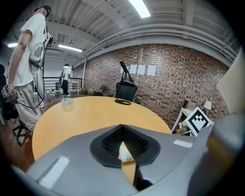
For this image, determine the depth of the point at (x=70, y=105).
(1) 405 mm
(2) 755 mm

(1)

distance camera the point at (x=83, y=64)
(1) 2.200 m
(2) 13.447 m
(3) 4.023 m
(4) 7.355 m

(3)

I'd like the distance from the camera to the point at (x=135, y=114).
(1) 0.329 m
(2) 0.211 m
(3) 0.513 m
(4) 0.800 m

(3)

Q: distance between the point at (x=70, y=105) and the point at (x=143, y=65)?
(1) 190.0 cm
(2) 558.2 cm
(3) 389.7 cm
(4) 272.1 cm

(1)

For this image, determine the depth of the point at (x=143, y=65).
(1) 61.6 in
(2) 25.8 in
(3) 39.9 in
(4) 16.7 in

(1)

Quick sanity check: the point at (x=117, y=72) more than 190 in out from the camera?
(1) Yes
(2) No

(2)

